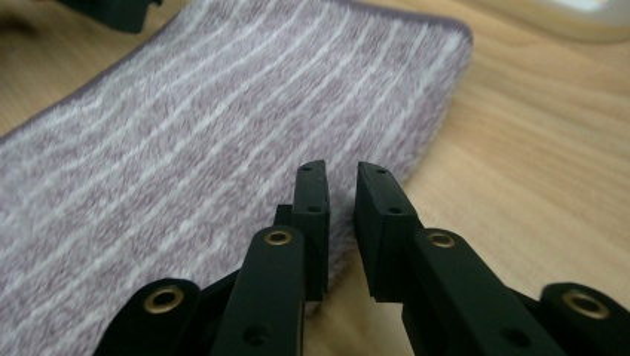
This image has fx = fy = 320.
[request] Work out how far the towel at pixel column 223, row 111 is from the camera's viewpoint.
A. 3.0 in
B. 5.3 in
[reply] B. 5.3 in
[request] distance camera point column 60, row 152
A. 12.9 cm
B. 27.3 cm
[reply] A. 12.9 cm
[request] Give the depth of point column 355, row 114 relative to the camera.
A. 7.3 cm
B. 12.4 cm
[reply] B. 12.4 cm
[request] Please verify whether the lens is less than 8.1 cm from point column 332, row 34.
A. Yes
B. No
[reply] B. No
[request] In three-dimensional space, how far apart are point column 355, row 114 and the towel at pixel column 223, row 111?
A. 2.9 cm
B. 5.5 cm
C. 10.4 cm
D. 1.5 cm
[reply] B. 5.5 cm
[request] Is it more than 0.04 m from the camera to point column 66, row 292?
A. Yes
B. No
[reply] A. Yes
